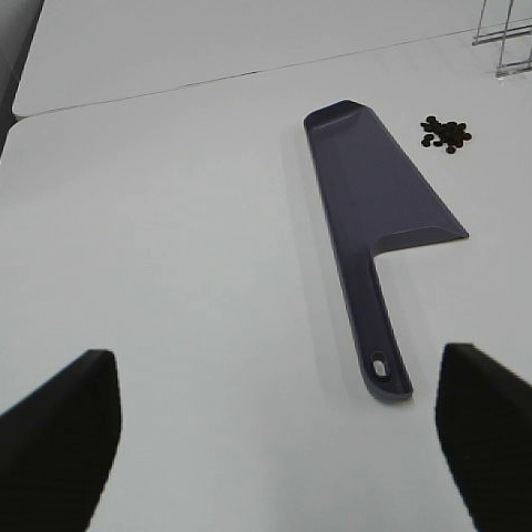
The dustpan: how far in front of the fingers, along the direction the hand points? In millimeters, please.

363 millimetres

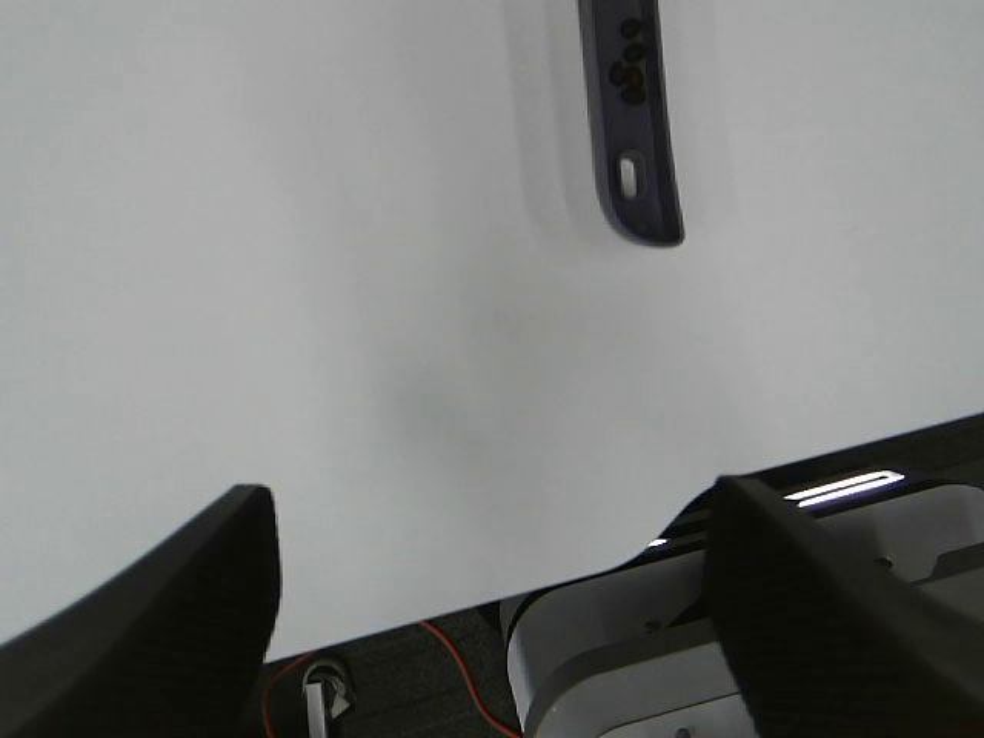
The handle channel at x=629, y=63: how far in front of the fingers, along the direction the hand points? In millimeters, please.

230 millimetres

